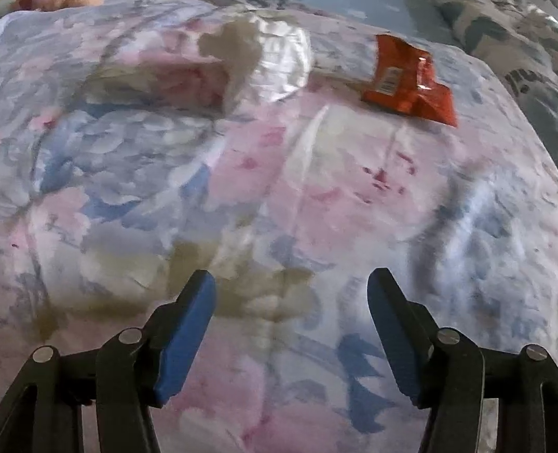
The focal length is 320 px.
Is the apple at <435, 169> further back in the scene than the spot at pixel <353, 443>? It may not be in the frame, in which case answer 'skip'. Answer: skip
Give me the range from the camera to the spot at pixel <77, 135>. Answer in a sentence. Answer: It's 18 cm away.
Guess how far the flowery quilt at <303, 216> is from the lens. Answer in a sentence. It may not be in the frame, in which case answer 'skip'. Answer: I'd say 17 cm.
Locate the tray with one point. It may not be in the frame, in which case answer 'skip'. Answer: skip
